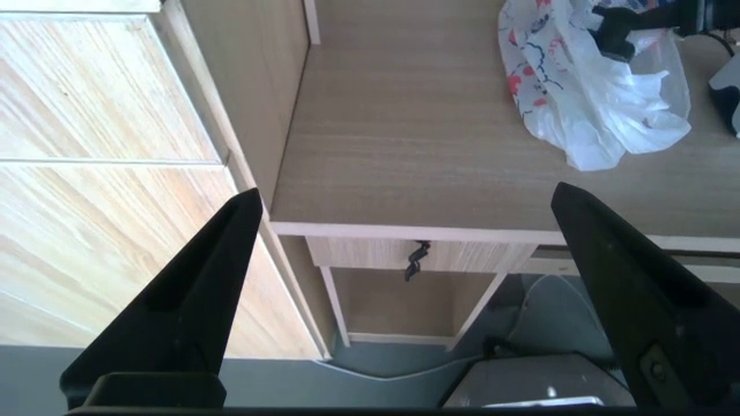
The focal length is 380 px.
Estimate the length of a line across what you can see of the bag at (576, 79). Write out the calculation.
True span ≈ 22.3 cm
Edges: (512, 94), (679, 57)
Span in the image = sqrt((679 - 512)^2 + (94 - 57)^2) = 171 px
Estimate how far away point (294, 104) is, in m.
0.502
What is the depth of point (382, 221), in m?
0.410
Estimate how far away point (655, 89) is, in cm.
36.3
